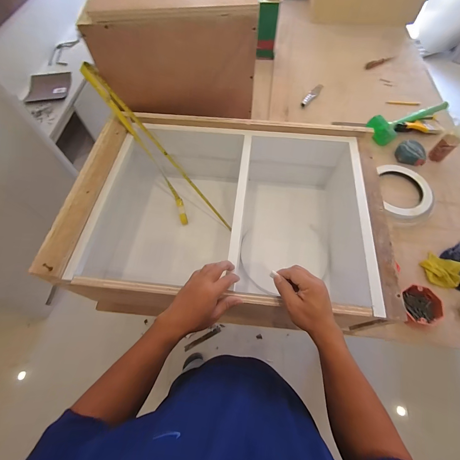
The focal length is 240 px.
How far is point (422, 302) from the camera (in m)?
0.610
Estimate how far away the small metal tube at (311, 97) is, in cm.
107.0
